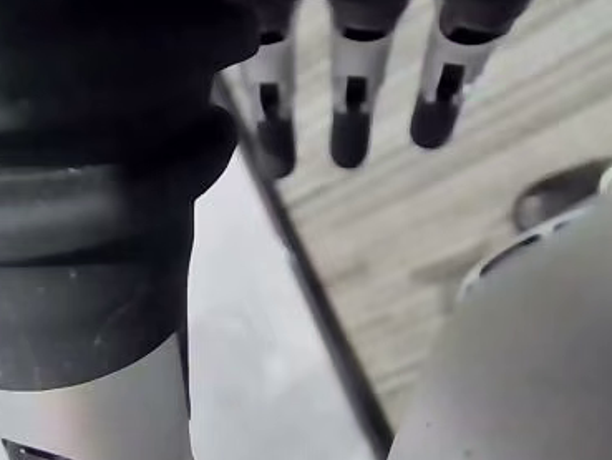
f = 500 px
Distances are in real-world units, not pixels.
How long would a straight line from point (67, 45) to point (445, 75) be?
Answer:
134 mm.
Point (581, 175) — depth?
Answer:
516 mm.
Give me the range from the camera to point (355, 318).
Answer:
638 mm.
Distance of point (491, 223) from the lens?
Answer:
560 mm.
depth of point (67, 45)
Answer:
45 mm.
